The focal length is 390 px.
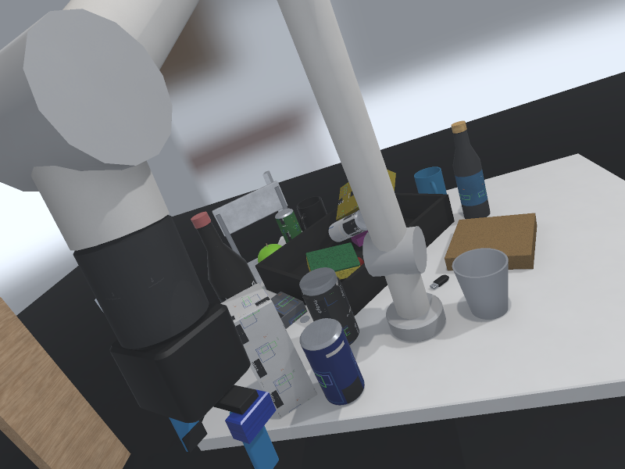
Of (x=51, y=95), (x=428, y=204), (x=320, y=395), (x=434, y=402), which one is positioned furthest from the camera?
(x=428, y=204)

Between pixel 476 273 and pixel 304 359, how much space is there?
343mm

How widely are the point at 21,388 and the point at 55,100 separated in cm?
189.9

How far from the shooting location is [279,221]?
3.459 ft

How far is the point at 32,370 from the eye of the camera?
64.88 inches

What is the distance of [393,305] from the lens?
71.1 centimetres

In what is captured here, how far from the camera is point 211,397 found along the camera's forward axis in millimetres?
239

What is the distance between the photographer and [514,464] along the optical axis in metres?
1.328

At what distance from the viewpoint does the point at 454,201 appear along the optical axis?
1.066 metres

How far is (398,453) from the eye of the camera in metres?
1.506

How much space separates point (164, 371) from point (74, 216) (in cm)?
9.7

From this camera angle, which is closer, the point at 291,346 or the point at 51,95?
the point at 51,95

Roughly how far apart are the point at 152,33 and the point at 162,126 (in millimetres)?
64

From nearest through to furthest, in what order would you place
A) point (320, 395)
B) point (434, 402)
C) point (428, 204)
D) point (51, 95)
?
point (51, 95)
point (434, 402)
point (320, 395)
point (428, 204)

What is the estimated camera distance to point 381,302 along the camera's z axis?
79.0 centimetres

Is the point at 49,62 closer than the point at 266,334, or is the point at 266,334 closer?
the point at 49,62

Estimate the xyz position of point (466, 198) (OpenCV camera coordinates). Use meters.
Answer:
(0.361, -0.083, 0.921)

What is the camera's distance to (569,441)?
1.331 metres

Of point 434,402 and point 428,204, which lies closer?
point 434,402

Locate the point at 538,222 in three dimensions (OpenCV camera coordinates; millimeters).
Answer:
(483, -26, 839)

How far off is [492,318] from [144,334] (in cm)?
57.9

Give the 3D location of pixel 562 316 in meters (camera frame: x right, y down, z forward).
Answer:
(0.381, 0.125, 0.600)

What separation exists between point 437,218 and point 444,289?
0.742ft
